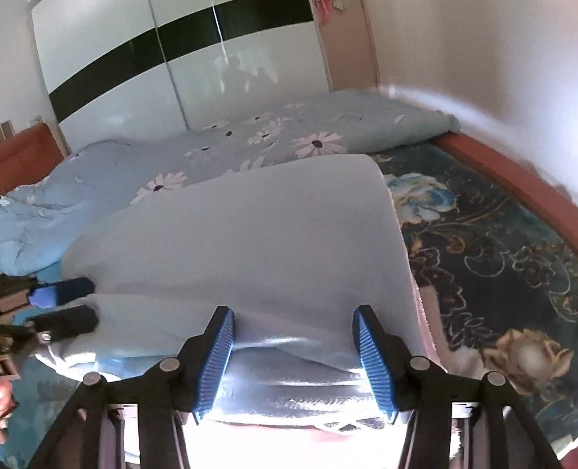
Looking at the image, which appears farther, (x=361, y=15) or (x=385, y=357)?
(x=361, y=15)

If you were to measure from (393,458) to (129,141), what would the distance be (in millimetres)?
2181

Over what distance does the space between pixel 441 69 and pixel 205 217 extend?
2.54 m

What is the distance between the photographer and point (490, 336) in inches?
8.55

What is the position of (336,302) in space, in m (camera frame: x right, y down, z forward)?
(0.023, 0.033, 0.128)

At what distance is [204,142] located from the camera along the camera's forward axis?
1096mm

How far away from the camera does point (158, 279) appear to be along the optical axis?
161mm

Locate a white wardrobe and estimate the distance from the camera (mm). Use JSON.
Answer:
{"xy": [159, 48], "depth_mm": 1379}

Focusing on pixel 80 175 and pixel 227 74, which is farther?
pixel 227 74

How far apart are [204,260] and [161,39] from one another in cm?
197.1

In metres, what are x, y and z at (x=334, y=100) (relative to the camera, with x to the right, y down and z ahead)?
(0.212, -0.629, 1.148)

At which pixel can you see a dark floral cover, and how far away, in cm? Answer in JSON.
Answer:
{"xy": [516, 257], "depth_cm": 27.9}

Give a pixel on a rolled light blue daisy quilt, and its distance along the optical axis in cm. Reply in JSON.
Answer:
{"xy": [203, 150], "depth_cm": 93.0}

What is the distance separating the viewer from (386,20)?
2206 millimetres

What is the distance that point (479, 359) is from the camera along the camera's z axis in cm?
20.4

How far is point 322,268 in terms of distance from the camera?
143 millimetres

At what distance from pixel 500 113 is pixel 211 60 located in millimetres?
1997

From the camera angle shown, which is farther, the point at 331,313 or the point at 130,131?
the point at 130,131

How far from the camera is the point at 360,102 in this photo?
0.96 m

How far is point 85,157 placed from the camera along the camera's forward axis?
1.25 m
